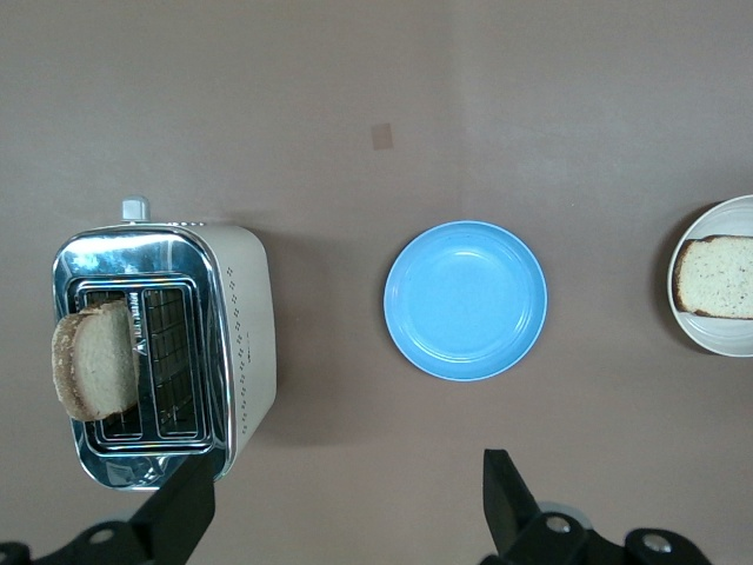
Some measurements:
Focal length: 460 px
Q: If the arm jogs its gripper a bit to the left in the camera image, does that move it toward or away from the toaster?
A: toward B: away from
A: A
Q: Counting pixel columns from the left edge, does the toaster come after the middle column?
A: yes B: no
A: B
